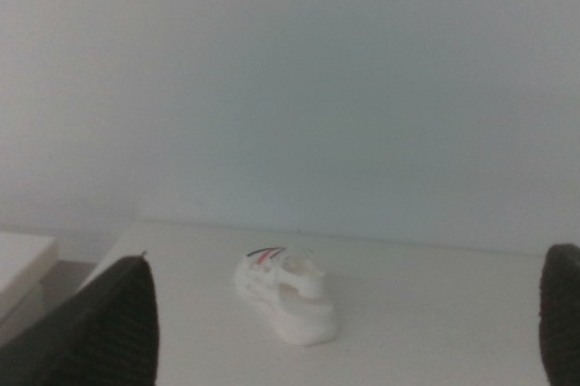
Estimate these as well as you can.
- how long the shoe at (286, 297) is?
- ~10.1 centimetres
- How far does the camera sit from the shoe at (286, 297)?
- ~51.5 centimetres
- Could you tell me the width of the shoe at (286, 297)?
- ~5.8 centimetres
